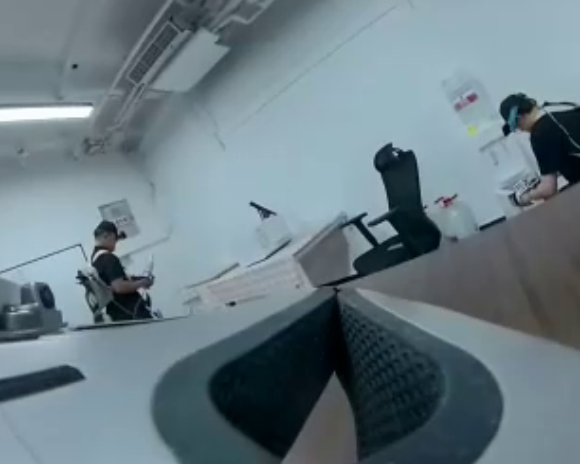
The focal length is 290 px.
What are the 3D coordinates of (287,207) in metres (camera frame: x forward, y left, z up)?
(3.102, 0.035, 0.258)

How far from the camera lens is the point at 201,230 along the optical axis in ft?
13.20

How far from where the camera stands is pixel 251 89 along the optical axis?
291.3 centimetres

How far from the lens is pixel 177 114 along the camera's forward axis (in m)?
3.71

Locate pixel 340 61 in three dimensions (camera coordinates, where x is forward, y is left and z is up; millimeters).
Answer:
(2260, -427, 1532)

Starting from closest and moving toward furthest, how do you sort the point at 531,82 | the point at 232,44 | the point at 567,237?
the point at 567,237
the point at 531,82
the point at 232,44

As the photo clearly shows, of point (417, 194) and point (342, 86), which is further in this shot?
point (342, 86)

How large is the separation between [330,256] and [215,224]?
6.337 ft

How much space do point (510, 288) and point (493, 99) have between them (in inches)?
80.71

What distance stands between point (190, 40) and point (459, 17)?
97.47 inches

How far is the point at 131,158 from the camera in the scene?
4.38 m

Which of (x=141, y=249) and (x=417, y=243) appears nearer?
(x=417, y=243)

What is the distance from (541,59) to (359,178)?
1.83 metres

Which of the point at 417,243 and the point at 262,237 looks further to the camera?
the point at 262,237

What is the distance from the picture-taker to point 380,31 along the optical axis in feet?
6.45

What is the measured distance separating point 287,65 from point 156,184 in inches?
114.87

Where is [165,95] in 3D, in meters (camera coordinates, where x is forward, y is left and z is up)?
(3.636, 1.805, 1.803)

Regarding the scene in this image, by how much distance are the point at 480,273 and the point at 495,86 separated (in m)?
2.01

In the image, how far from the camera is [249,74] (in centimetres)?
287.0

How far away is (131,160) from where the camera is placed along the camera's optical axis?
436.7cm

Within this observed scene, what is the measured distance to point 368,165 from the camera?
95.71 inches

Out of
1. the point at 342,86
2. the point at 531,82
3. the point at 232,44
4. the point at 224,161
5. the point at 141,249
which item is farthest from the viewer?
the point at 141,249

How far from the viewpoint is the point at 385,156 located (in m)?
1.89
